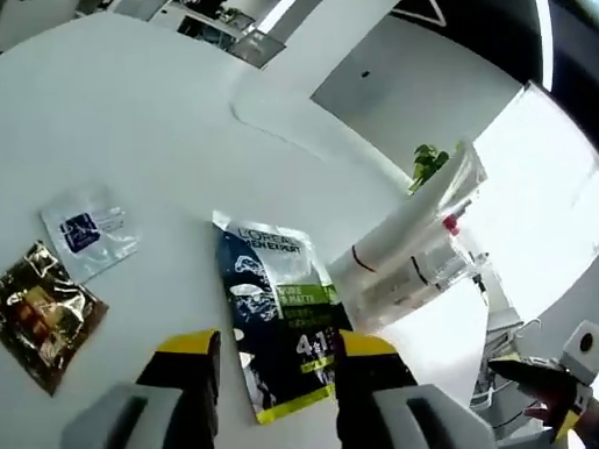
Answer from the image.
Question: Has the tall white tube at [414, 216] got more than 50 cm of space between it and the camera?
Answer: no

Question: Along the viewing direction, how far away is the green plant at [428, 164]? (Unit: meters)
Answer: About 0.910 m from the camera.

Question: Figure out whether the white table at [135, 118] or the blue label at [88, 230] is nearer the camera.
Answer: That would be the blue label.

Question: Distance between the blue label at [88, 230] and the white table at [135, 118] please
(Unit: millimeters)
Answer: Estimated: 153 mm.

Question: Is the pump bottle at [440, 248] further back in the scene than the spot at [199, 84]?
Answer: no

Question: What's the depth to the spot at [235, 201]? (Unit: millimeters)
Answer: Estimated at 224 mm.

